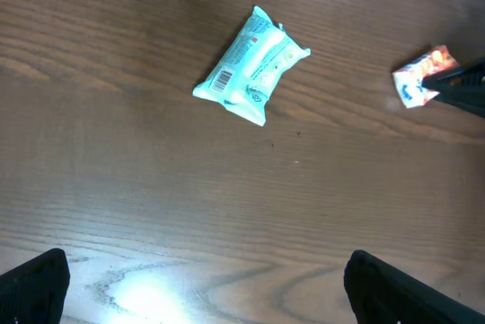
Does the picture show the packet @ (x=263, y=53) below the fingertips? No.
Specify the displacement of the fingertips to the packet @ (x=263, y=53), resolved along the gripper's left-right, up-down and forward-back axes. Right 6.4 centimeters, up 3.9 centimeters, forward 26.8 centimeters.
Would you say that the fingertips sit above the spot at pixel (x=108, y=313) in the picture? Yes.
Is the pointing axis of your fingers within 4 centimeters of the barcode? Yes.
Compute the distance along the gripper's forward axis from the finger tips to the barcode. Approx. 24.4 centimeters.
